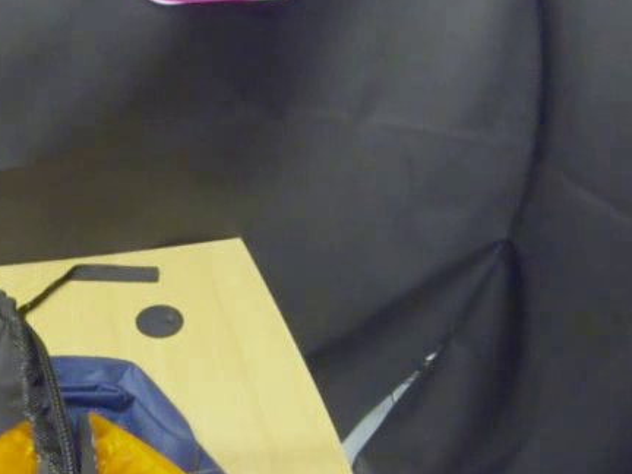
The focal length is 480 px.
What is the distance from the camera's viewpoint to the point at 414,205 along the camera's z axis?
2.202 feet

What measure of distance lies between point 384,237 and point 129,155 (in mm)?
370

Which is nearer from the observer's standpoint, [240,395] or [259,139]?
[240,395]

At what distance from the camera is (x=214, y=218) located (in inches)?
24.48

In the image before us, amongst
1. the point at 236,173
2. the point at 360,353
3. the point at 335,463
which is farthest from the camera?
the point at 360,353

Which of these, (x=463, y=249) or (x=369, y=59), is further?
(x=463, y=249)

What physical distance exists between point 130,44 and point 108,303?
1.129 feet

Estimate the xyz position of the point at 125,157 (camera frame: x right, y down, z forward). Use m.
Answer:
(-0.216, -0.108, 0.521)

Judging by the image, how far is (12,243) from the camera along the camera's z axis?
1.769 ft

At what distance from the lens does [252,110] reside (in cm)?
53.8

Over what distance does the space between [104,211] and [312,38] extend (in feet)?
1.145

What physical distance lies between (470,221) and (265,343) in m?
0.382

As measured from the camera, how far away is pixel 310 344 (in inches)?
30.96

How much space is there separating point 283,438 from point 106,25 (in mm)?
493

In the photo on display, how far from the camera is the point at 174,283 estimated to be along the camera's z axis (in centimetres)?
58.7

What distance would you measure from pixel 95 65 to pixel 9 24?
0.354 feet

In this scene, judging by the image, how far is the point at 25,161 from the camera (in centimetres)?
47.2

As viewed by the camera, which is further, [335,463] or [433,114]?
[433,114]

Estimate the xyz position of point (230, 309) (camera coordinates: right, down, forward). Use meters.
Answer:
(-0.099, 0.096, 0.563)

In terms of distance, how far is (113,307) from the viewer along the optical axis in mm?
533

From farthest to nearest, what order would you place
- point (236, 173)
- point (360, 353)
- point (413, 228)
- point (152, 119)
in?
1. point (360, 353)
2. point (413, 228)
3. point (236, 173)
4. point (152, 119)

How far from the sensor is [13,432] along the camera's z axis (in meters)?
0.104

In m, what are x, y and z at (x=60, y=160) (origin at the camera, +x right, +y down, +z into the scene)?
(-0.286, -0.105, 0.491)
